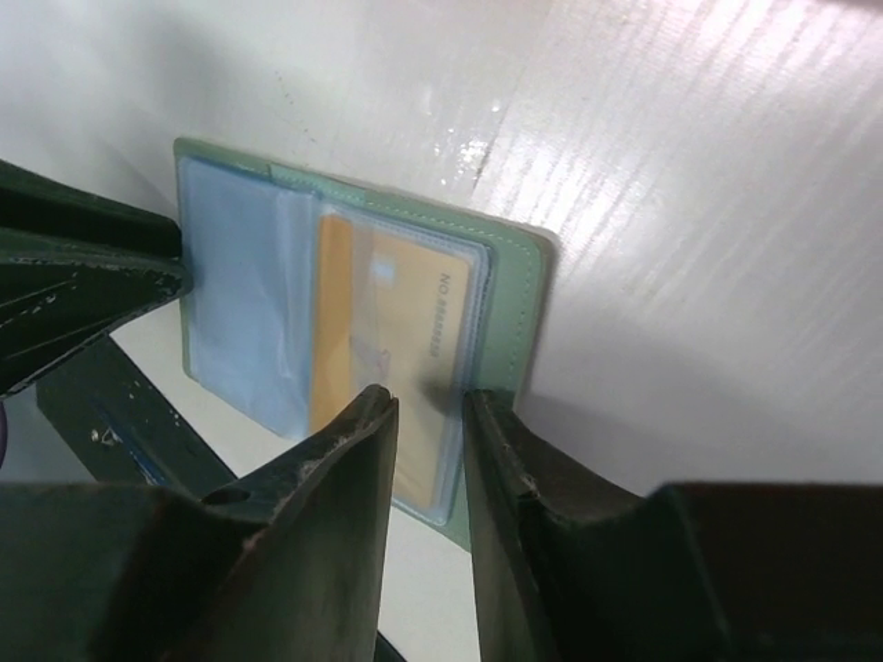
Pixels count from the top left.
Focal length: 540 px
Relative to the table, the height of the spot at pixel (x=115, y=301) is 37 mm.
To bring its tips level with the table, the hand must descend 16 mm.
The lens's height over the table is 125 mm.
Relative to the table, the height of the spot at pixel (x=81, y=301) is 48 mm.
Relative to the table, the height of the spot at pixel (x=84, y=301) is 47 mm.
